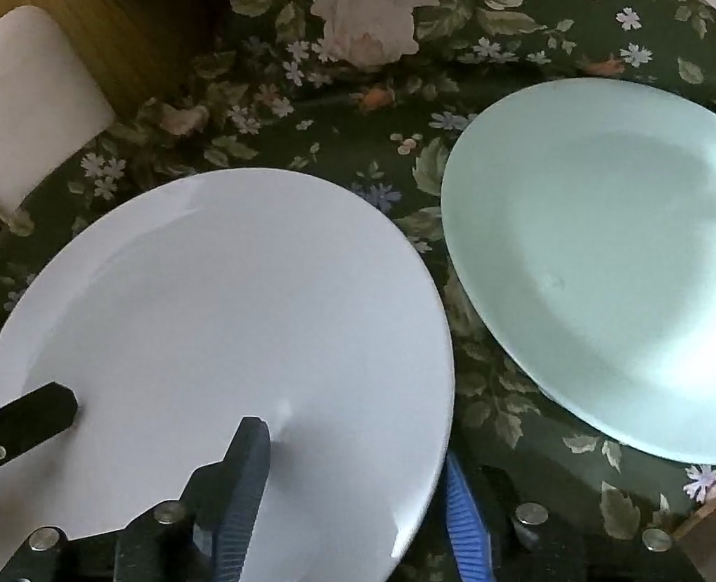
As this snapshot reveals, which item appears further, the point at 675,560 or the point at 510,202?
the point at 510,202

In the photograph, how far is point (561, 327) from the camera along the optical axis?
132 millimetres

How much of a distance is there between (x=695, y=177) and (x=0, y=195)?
32.4 cm

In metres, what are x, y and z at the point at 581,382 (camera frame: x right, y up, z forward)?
(0.066, -0.026, 0.114)

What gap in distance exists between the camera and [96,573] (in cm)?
5.5

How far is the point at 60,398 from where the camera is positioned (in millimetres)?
137

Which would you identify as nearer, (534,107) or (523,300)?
(523,300)

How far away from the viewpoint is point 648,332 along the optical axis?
12.4cm

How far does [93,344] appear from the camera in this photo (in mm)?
163

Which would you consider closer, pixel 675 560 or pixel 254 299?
pixel 675 560

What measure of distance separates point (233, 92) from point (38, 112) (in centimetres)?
12.1

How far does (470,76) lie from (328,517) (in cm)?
20.8

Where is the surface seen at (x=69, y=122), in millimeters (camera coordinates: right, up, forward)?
(-128, 79, 154)

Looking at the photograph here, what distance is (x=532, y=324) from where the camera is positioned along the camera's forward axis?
129 millimetres

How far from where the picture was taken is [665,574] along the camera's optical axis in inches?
1.95

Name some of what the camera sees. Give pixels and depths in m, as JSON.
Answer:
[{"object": "floral tablecloth", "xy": [381, 91], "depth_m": 0.218}]

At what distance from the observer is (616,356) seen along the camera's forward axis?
0.402 ft

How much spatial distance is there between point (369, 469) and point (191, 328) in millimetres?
91
